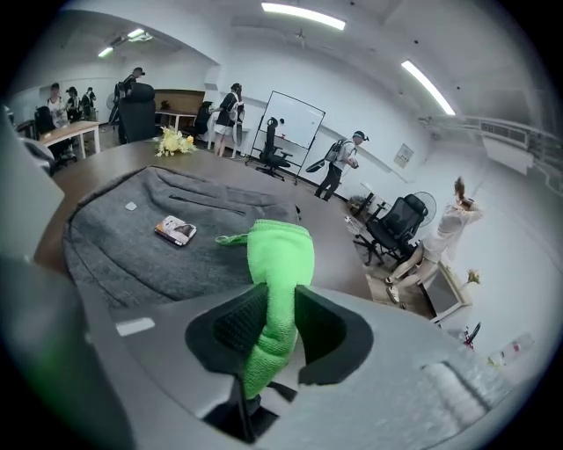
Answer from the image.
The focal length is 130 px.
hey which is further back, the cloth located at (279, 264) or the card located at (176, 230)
the card

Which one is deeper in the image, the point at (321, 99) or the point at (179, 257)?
the point at (321, 99)

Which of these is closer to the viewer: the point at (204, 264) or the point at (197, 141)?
the point at (204, 264)

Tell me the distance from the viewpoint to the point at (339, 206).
3002 mm

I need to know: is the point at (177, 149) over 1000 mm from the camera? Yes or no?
no

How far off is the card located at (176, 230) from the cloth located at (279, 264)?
190 mm

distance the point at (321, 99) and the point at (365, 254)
3197 mm

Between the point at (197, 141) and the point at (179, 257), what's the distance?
3965 mm

